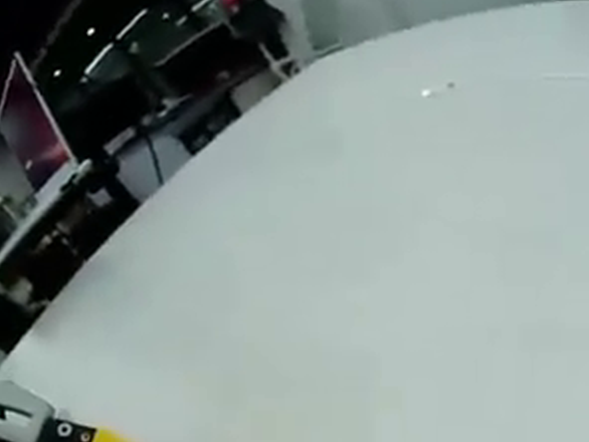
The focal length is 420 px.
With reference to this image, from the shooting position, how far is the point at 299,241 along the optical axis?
11.48 inches

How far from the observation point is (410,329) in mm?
176

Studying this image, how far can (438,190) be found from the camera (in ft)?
0.87

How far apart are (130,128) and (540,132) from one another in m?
2.64

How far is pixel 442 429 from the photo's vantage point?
0.419 feet

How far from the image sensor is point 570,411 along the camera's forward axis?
0.11m

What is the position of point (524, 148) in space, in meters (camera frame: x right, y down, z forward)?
(0.158, -0.061, 0.261)

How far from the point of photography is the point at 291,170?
427mm

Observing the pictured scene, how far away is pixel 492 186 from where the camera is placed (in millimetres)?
240

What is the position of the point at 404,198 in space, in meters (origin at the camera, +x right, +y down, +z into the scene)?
(0.073, -0.018, 0.274)

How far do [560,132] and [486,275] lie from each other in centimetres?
16.2

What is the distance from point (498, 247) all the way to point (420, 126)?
20.3 cm

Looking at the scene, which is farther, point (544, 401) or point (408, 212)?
point (408, 212)

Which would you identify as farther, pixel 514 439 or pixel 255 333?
pixel 255 333

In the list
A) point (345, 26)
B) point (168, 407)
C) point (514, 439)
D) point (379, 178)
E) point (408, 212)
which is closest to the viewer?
point (514, 439)

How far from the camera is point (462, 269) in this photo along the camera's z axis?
19.2 centimetres

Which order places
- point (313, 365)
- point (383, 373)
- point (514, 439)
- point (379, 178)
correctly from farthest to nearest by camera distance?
point (379, 178) → point (313, 365) → point (383, 373) → point (514, 439)

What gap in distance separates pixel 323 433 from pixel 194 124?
2195mm

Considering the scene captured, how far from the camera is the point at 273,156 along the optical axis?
1.635 feet

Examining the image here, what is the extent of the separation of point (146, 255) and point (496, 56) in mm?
495

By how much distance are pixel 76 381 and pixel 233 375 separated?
0.17 metres

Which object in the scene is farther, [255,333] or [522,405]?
[255,333]

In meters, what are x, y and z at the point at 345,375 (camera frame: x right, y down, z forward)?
(0.023, 0.065, 0.171)
